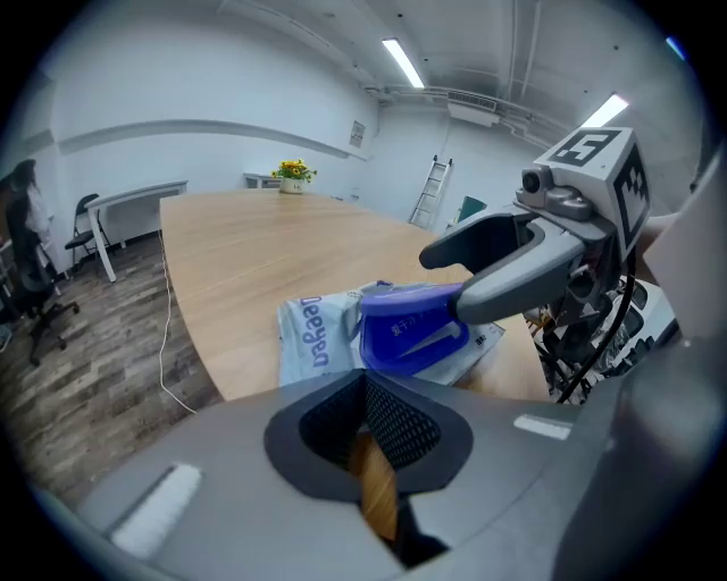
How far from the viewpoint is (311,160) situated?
279.9 centimetres

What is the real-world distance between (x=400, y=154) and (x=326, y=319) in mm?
4629

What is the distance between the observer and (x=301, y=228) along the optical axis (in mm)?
350

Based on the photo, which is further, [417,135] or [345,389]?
[417,135]

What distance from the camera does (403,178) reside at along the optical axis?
3574 millimetres

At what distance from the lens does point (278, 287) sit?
17.4 cm

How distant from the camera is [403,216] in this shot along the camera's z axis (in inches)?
152.68

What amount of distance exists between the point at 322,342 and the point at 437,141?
181.10 inches

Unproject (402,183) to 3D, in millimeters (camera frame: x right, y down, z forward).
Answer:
(941, -2431, 3623)

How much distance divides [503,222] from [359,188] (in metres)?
4.808

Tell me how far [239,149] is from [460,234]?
10.318 ft

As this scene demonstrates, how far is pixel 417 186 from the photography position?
11.461 ft

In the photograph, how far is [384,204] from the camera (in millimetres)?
4016

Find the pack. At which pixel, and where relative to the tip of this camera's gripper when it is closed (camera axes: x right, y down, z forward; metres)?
(319,334), offset (-0.038, -0.019, 0.007)

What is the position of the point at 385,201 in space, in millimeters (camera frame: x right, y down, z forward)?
(570, -2110, 3975)

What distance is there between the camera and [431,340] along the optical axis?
4.87 inches

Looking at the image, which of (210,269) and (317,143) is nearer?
(210,269)

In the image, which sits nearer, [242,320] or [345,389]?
[345,389]

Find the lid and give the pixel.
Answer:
(407, 303)
